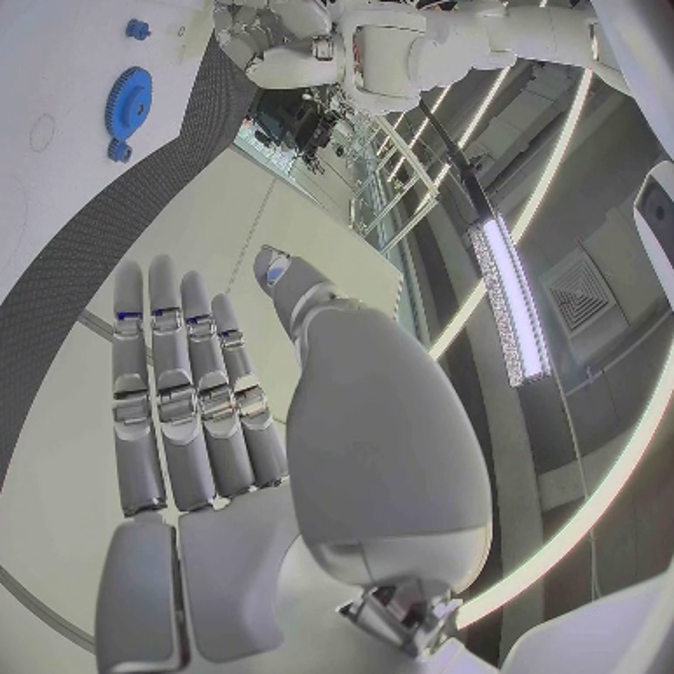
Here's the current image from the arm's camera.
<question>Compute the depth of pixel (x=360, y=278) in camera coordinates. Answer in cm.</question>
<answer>Pixel (x=360, y=278) sits about 127.5 cm away.</answer>
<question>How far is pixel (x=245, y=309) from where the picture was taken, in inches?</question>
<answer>40.2 in.</answer>
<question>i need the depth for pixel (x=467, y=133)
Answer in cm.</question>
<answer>I'd say 263.0 cm.</answer>
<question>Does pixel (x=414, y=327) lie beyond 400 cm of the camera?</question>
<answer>nope</answer>
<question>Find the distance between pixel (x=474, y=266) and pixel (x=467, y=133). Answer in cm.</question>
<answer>~181.6 cm</answer>
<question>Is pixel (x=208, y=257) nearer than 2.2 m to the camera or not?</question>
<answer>yep</answer>
